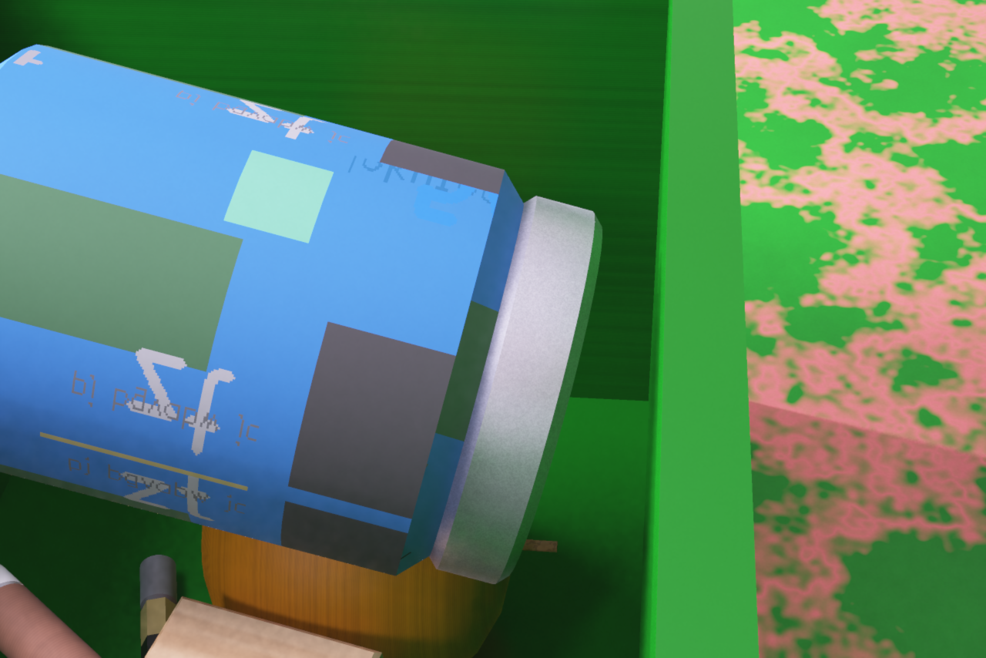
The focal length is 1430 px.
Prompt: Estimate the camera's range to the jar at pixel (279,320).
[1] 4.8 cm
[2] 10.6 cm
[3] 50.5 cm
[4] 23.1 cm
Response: 4

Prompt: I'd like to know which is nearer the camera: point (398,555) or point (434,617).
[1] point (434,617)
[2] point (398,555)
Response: 2

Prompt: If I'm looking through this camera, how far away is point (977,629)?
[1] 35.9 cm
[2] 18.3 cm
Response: 1

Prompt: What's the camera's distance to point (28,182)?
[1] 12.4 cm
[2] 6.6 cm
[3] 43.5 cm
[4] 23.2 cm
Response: 4

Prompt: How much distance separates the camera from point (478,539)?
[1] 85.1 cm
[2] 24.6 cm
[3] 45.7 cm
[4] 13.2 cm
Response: 2

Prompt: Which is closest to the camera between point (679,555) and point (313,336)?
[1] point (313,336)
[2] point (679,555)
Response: 2

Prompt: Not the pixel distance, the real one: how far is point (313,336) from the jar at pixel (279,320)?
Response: 0.6 cm

